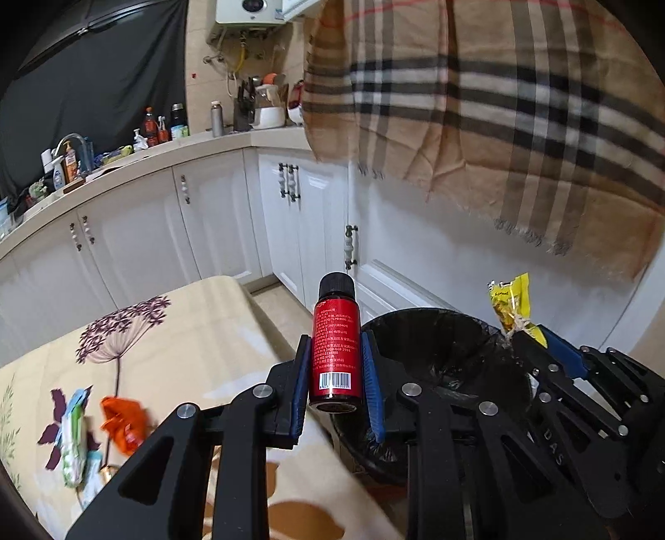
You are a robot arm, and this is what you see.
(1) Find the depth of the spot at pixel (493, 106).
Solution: 203 mm
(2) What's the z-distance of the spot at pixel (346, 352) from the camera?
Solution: 105 mm
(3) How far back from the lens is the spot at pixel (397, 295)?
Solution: 565 mm
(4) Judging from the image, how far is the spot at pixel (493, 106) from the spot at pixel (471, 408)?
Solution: 312 mm
